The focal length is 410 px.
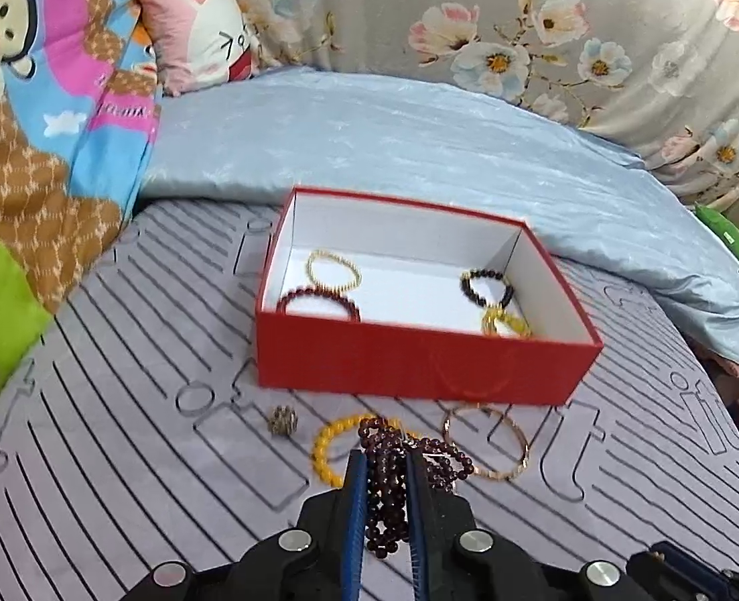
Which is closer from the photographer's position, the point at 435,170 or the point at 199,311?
the point at 199,311

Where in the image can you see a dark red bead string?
(385, 502)

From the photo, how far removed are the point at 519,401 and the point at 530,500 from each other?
0.077m

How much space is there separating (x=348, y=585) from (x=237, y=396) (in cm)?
20.7

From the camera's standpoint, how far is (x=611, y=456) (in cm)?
25.4

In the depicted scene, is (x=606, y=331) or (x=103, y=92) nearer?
(x=606, y=331)

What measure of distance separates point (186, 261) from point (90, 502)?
235 millimetres

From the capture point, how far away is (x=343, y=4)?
0.914 meters

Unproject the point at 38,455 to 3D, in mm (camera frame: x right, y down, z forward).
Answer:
(-209, 87, 182)

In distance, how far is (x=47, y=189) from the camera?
32.9cm

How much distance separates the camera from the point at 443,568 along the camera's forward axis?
0.065m

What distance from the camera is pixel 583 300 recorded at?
416 mm

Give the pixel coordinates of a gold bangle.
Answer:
(486, 442)

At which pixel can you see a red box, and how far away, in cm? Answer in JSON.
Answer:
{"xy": [425, 361], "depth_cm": 24.7}

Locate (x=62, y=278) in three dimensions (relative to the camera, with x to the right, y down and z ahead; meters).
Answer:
(-0.322, -0.034, 0.346)

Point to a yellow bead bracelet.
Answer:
(331, 442)

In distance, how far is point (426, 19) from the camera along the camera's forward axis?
93.8cm

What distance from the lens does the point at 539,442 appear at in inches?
10.18

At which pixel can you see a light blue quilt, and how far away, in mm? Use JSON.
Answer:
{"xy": [419, 140], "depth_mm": 667}

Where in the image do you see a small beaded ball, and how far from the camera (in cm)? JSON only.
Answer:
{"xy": [283, 422], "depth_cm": 23.4}

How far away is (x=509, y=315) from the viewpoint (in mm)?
357

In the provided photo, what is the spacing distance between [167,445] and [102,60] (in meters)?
0.637
